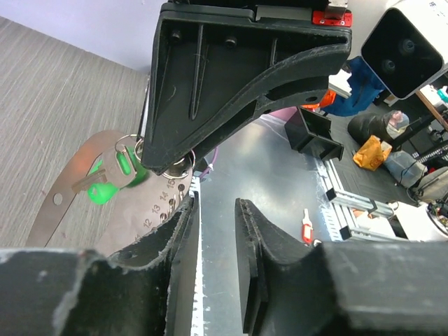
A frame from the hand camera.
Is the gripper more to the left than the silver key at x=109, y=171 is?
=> No
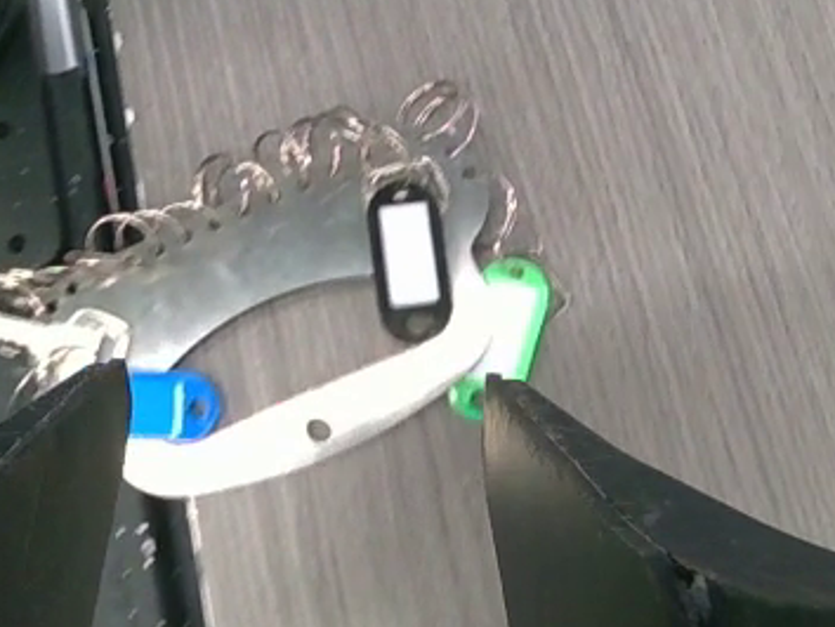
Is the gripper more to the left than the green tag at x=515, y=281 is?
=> Yes
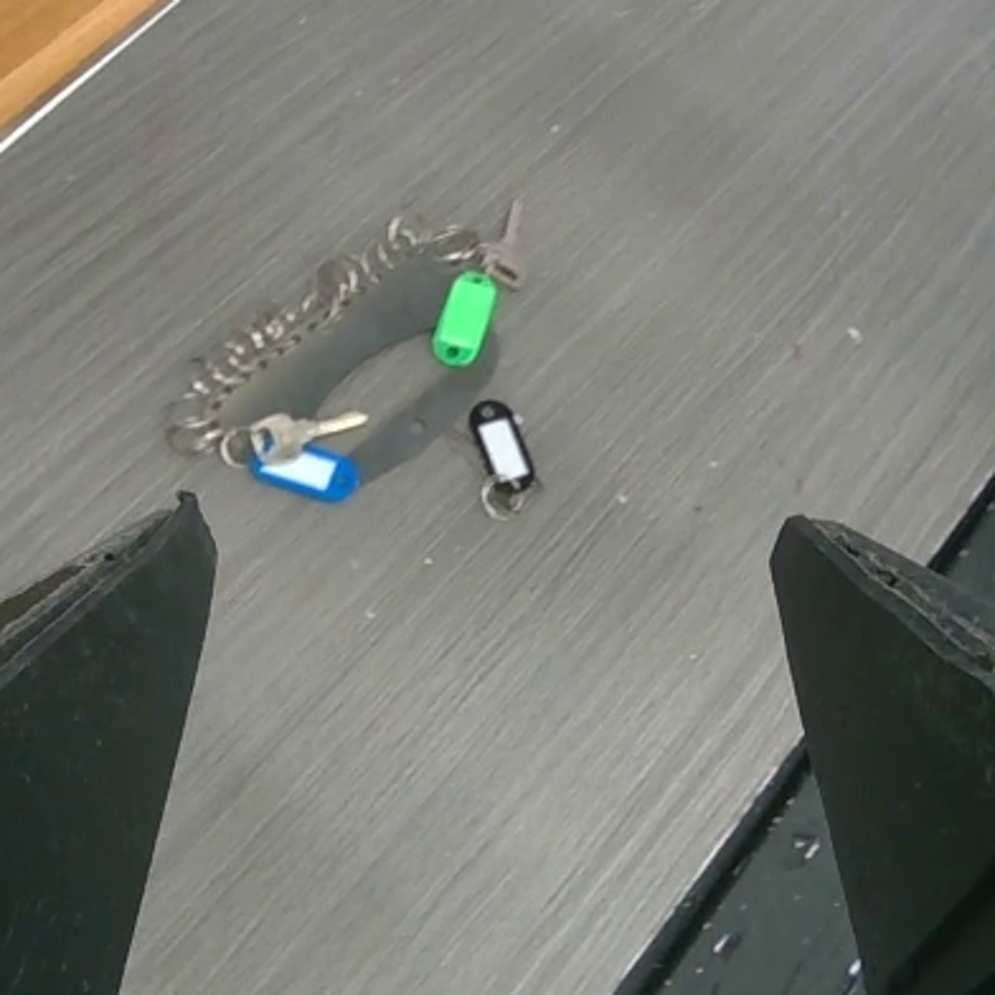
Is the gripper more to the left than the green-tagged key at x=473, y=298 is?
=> No
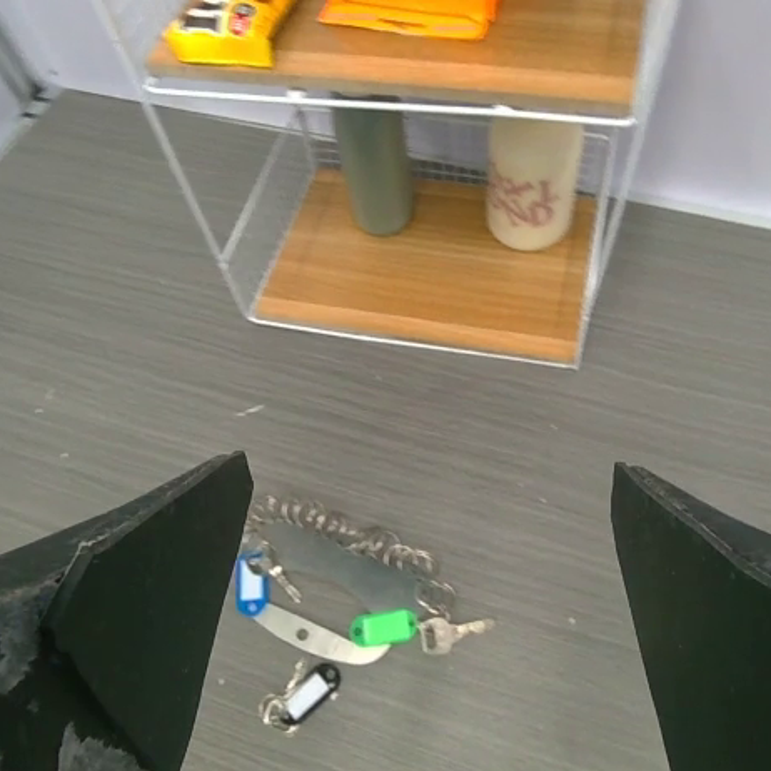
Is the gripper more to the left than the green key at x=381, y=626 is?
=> No
